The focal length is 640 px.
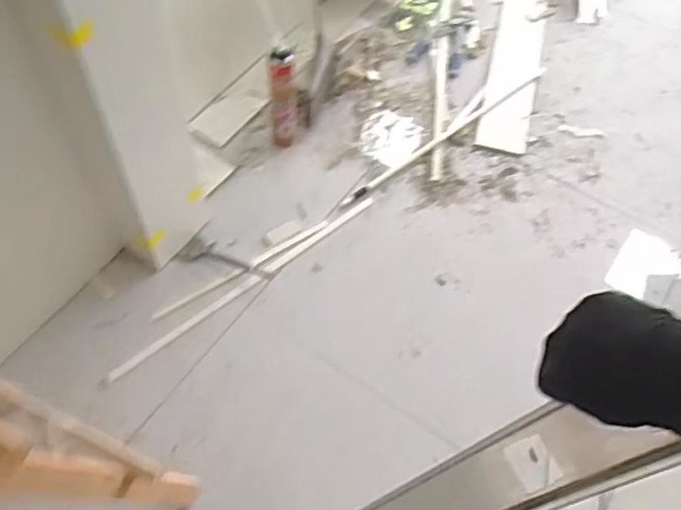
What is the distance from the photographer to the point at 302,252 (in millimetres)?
1445

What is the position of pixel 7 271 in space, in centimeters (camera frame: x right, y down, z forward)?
(-60.5, 3.0, 112.3)

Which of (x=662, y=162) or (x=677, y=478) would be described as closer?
(x=677, y=478)

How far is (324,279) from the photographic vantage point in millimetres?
1421

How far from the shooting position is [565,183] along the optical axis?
1.516 metres

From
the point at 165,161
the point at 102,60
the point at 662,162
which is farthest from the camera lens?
the point at 662,162

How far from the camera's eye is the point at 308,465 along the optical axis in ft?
4.252

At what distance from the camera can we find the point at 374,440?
131.3 centimetres

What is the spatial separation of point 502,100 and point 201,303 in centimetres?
89.4

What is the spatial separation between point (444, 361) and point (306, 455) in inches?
13.66

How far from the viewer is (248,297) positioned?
1.402 m

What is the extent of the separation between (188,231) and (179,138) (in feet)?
0.787

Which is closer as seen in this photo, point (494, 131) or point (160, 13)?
point (160, 13)

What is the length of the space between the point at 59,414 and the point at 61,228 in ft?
1.327

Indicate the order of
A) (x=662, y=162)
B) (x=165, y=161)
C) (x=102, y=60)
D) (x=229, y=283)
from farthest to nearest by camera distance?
(x=662, y=162), (x=229, y=283), (x=165, y=161), (x=102, y=60)

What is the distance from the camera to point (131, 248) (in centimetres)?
145.5

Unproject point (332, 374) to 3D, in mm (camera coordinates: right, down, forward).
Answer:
(-17, 255, 1362)

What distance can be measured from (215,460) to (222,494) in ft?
0.213

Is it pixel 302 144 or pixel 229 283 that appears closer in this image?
pixel 229 283

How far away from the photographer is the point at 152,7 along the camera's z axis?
0.994 meters

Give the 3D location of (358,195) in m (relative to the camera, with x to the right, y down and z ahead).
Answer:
(0.043, -0.142, 1.520)

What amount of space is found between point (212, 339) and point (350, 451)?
37.3cm

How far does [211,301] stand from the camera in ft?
4.569
